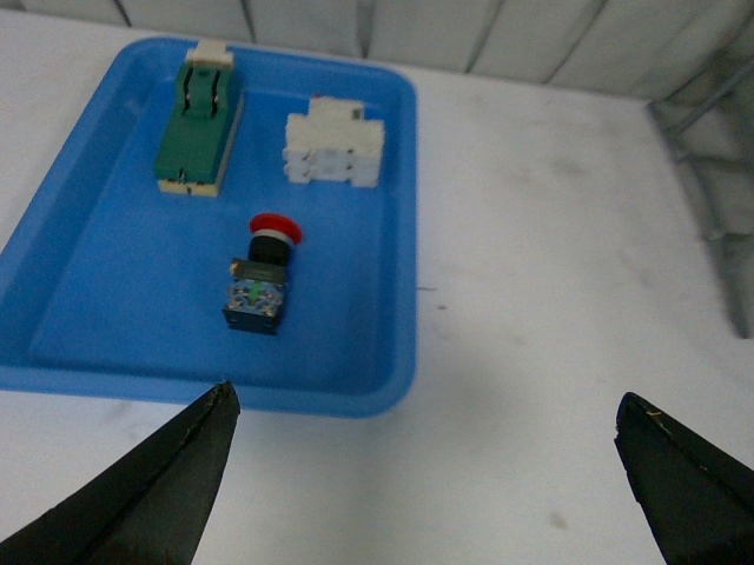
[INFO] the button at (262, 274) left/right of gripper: left
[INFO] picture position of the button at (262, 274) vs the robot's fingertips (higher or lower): higher
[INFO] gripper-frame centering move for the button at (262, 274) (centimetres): left 8.2, down 7.2
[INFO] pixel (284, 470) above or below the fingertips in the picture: below
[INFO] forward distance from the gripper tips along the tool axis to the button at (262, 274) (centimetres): 18.7
